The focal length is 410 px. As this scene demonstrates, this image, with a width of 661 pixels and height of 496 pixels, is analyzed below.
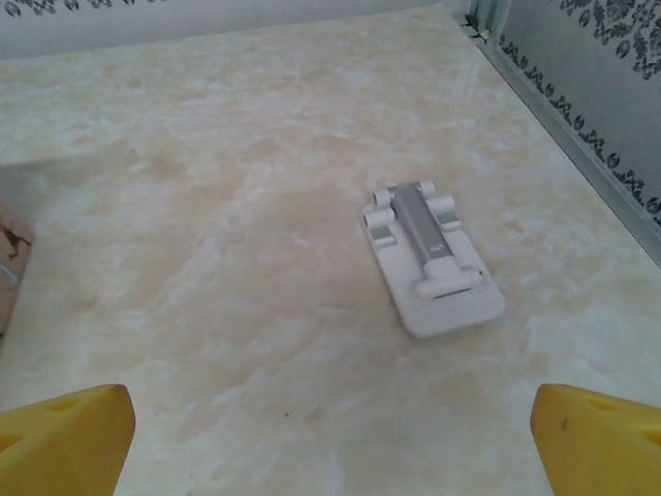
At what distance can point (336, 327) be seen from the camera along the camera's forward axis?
0.837ft

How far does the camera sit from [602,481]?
0.236 ft

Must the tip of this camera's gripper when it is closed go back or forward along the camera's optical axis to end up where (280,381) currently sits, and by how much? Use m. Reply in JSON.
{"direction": "forward", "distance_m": 0.142}

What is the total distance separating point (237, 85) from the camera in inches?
16.20

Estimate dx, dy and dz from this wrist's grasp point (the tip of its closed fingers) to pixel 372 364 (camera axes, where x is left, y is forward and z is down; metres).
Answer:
(-0.024, 0.148, 0.031)

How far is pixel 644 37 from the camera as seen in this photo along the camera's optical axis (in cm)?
33.7

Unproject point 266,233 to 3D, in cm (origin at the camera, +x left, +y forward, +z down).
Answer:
(4.7, 30.0, -1.4)

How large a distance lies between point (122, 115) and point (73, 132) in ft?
0.15

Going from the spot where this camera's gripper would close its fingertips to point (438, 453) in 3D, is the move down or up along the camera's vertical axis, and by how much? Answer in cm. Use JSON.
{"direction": "down", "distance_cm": 7.0}

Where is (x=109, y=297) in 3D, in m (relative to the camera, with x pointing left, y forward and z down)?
(0.148, 0.271, 0.030)

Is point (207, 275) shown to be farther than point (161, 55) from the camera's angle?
No

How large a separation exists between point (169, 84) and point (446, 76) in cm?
28.5

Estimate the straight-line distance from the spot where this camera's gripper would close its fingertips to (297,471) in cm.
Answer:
14.0

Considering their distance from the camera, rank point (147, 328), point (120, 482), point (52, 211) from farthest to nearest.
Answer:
point (52, 211)
point (147, 328)
point (120, 482)

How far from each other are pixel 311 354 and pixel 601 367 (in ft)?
0.56

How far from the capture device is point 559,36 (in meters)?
0.43

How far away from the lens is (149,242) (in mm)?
297

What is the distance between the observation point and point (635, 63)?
348 mm

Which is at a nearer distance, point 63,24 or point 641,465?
point 641,465

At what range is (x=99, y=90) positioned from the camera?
41.2cm

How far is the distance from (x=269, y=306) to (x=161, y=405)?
84 millimetres

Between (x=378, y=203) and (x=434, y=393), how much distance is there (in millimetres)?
130

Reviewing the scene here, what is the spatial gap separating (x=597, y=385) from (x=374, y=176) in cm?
20.8

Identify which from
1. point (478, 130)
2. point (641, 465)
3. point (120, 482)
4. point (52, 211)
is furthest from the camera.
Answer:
point (478, 130)

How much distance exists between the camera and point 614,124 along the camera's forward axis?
0.38 meters

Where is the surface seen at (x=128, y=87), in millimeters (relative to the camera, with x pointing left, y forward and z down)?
(208, 413, -169)

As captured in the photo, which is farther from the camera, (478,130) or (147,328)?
(478,130)
